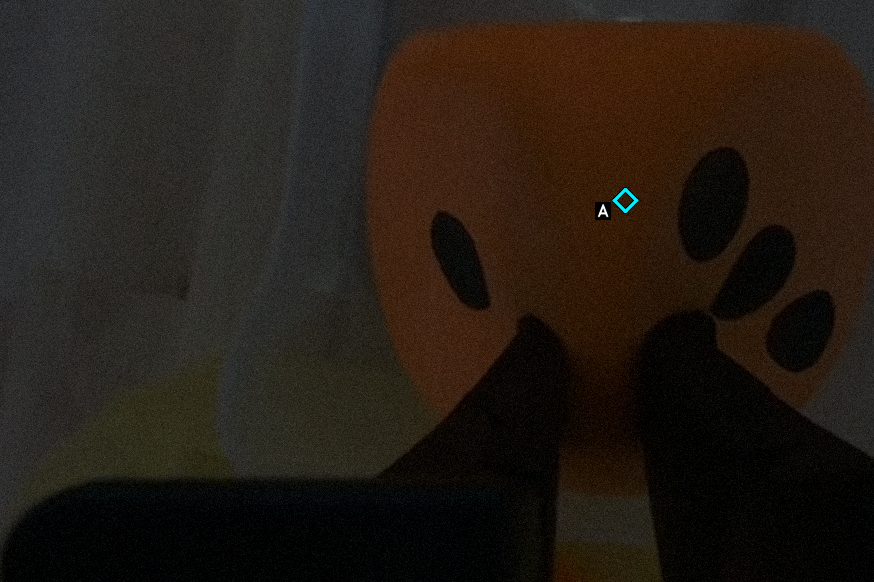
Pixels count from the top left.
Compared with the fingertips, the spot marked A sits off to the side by 0.2 centimetres right.
